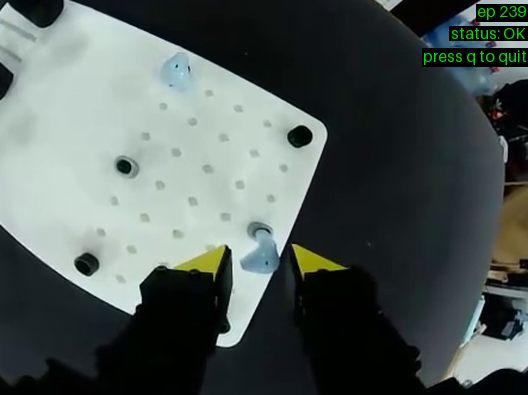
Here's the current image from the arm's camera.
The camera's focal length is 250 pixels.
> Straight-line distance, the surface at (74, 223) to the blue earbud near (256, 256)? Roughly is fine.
10 centimetres
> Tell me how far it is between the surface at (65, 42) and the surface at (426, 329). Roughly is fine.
41 centimetres
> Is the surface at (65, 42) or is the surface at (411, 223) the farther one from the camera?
the surface at (411, 223)
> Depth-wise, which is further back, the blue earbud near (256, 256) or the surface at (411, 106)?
the surface at (411, 106)
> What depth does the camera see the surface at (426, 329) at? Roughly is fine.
21 centimetres
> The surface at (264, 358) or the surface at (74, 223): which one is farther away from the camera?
the surface at (264, 358)
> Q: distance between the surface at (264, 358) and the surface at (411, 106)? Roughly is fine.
24 centimetres
